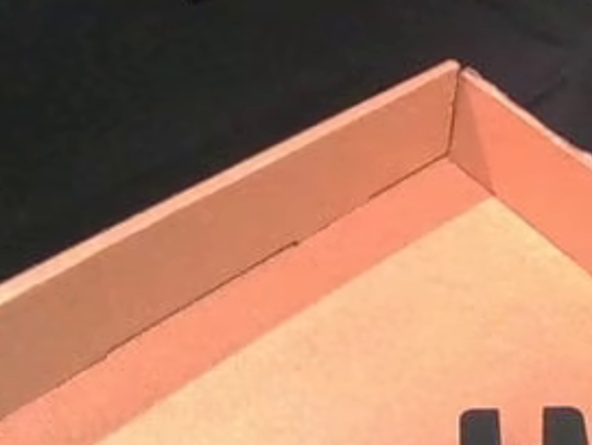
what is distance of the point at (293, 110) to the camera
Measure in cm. Approximately 31.9 cm.
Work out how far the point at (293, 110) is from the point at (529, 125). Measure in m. I get 0.096 m.
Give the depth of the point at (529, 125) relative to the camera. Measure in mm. About 256 mm.
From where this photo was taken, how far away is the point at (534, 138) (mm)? Somewhere near 257 mm.
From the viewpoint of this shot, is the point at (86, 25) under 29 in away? yep
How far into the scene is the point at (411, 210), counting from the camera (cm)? 28.3 cm from the camera.
